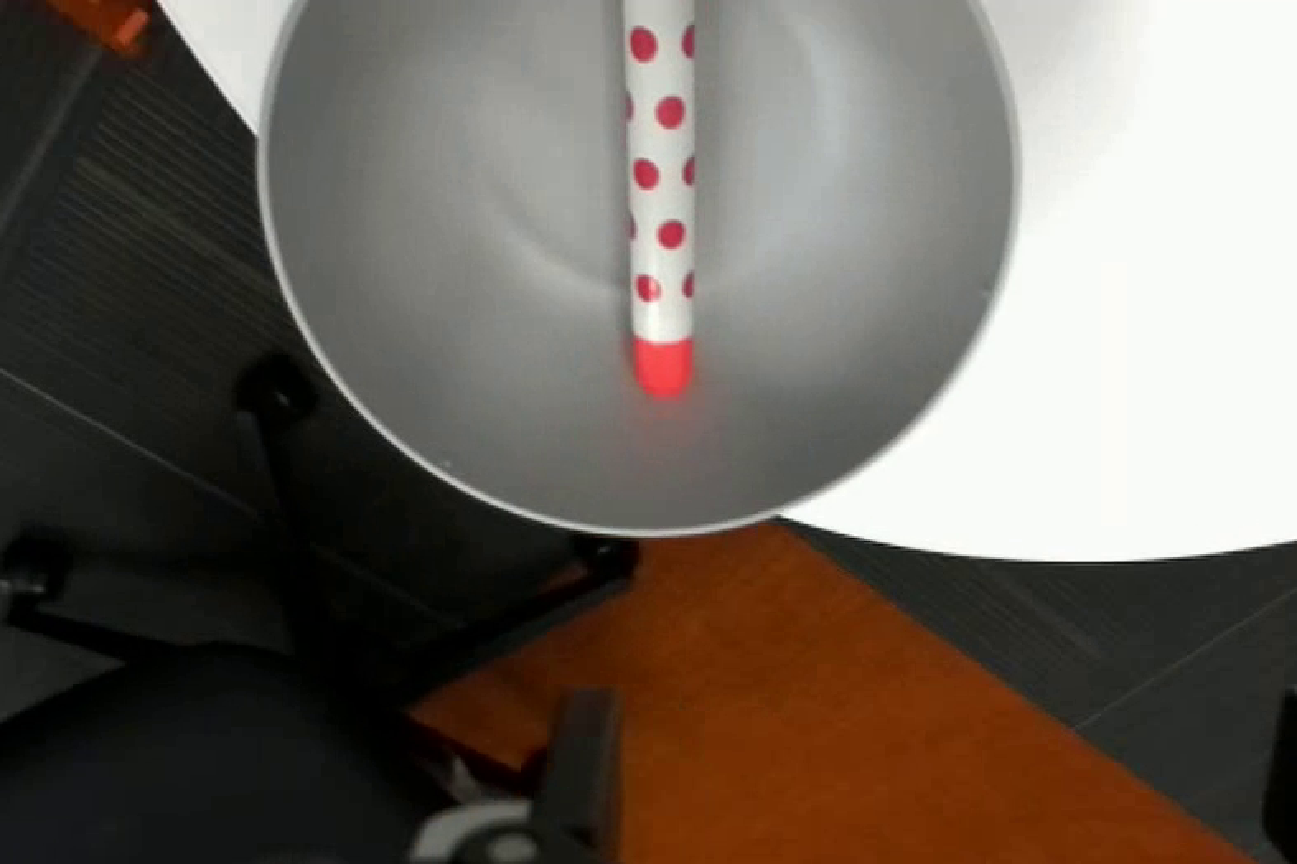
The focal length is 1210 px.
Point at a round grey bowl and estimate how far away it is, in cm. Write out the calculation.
Position in the image: (445, 99)
Endpoints: (276, 267), (1002, 267)
Size in the image = 1002 - 276 = 726 px
True size ≈ 17.0 cm
Depth = focal length * true size / size in the image = 1210 * 17.0 / 726 = 28.3 cm
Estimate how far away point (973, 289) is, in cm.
30.0
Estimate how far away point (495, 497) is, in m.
0.32
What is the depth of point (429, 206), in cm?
31.8
